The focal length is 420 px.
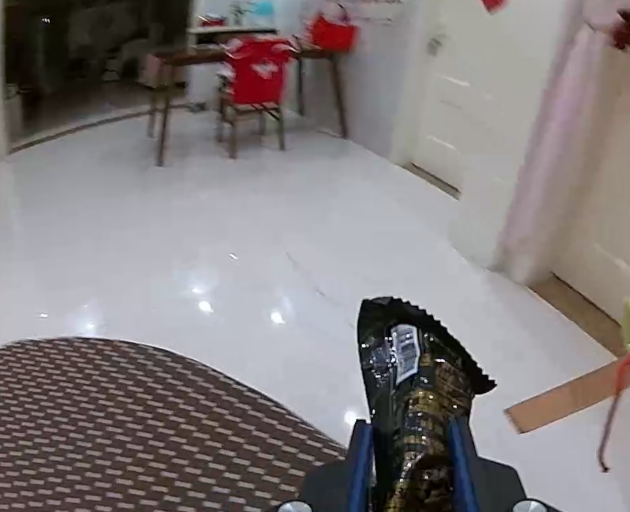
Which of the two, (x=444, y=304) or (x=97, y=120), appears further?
(x=97, y=120)

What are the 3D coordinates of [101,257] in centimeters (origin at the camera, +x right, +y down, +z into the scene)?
(-96.8, -3.3, 172.9)

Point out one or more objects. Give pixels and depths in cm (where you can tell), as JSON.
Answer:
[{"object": "black snack wrapper", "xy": [411, 417], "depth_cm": 10.8}, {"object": "flat wooden stick", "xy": [568, 400]}, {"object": "dotted brown table", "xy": [132, 451], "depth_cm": 23.0}]

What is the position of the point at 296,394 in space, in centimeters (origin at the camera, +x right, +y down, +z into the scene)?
(-5.9, 38.1, 113.8)

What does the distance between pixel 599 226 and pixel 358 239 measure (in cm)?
105.7

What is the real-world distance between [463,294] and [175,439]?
148.4cm

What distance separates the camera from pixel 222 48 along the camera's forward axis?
2.675m

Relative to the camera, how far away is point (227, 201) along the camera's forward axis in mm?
2174

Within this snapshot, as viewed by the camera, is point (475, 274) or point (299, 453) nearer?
point (299, 453)

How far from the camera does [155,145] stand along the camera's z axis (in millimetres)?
3032

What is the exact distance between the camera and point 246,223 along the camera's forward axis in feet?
6.476

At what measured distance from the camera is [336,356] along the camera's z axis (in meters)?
1.266

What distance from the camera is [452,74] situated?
2.294 metres

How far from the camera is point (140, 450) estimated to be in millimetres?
232

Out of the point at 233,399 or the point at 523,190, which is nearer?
the point at 233,399

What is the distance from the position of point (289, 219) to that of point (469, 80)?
1304 mm

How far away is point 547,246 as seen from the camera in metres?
1.588

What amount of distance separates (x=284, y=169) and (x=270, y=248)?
0.934m
